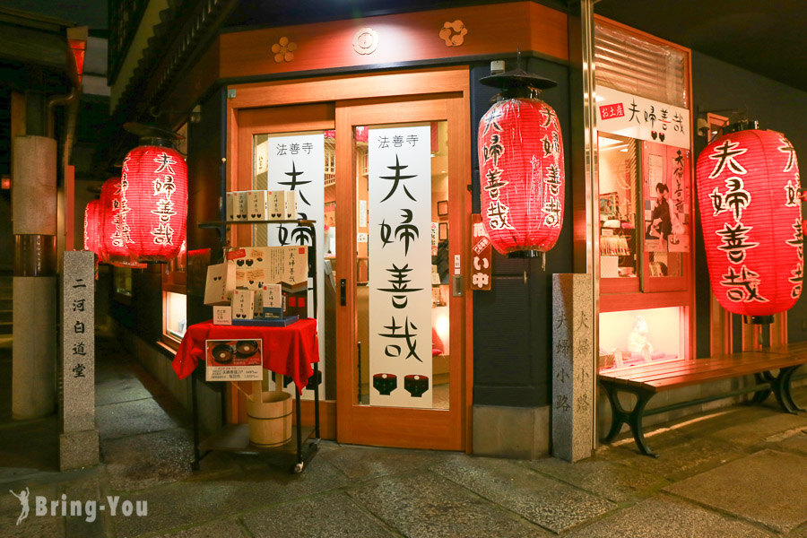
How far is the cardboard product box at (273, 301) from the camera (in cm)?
442.2
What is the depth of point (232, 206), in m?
4.83
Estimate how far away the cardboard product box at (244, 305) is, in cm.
438.3
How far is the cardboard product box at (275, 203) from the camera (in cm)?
466.8
